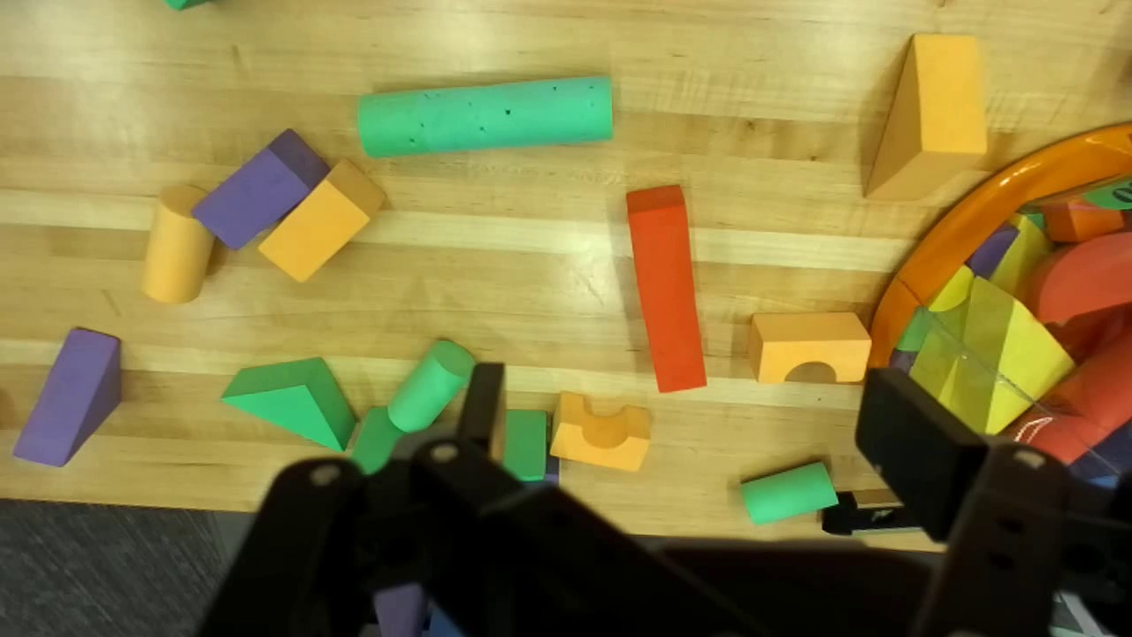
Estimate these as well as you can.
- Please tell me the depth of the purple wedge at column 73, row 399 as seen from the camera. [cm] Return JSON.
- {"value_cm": 50.8}
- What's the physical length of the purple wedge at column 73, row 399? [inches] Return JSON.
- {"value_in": 4.2}
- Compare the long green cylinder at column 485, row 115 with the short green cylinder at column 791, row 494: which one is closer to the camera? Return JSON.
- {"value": "long green cylinder"}
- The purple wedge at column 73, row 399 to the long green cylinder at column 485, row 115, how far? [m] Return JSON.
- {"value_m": 0.404}
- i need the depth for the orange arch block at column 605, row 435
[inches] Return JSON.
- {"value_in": 20.6}
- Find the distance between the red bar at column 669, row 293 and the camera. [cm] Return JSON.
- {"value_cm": 43.9}
